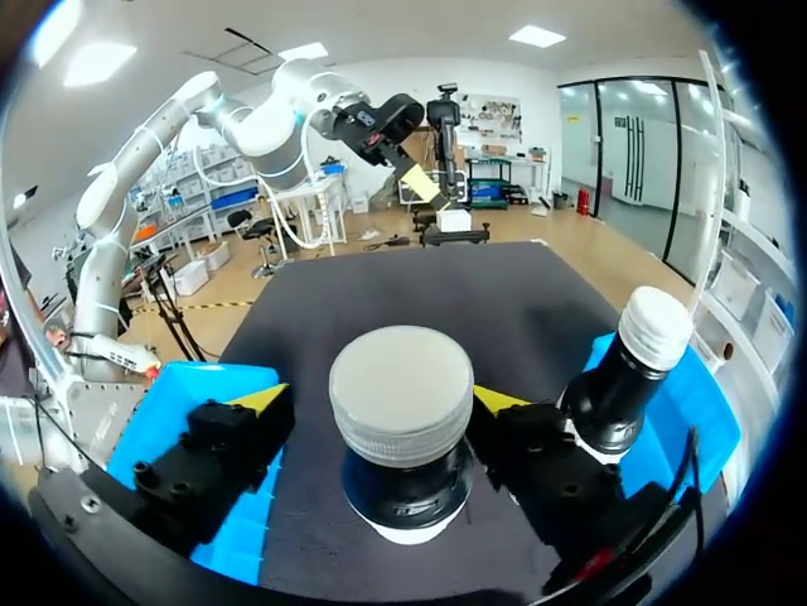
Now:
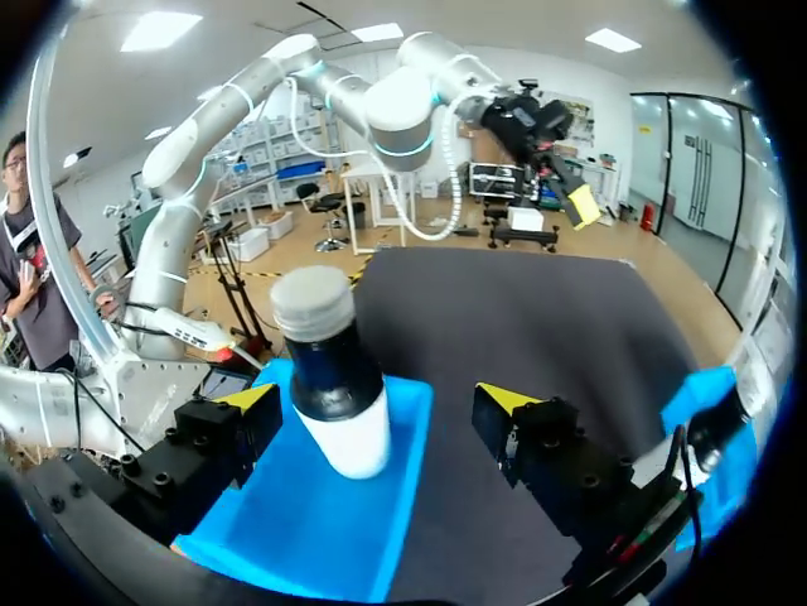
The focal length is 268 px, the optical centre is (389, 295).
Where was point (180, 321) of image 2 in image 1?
[113, 345]
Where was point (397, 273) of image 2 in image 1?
[292, 283]
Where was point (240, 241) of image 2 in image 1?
[179, 275]
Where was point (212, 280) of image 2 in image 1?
[156, 317]
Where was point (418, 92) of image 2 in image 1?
[281, 115]
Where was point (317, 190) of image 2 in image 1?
[249, 216]
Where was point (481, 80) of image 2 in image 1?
[329, 94]
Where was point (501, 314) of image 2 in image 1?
[381, 307]
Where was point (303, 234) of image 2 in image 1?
[240, 262]
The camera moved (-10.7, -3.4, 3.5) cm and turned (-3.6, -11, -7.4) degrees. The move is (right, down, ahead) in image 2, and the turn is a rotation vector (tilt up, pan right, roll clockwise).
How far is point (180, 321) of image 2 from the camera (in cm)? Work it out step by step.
In image 1: (113, 345)
Lens distortion: too large to triangulate
Estimated depth ≈ 34.4 cm
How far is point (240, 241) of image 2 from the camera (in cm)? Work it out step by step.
In image 1: (179, 275)
Lens distortion: too large to triangulate
Estimated depth ≈ 243.8 cm
